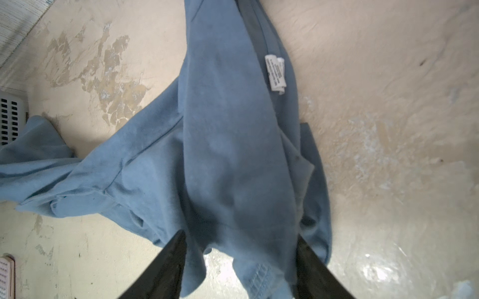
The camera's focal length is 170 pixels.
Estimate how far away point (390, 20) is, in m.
0.125
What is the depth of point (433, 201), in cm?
11.2
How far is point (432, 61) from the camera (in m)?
0.115
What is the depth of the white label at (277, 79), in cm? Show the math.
True span ≈ 3.0 cm
Opposite edges: (273, 55), (280, 94)
Span in pixels = sqrt((280 - 273)^2 + (94 - 55)^2) = 40 px
Depth = focal length * true span / span in pixels = 170 * 3.0 / 40 = 12.8 cm
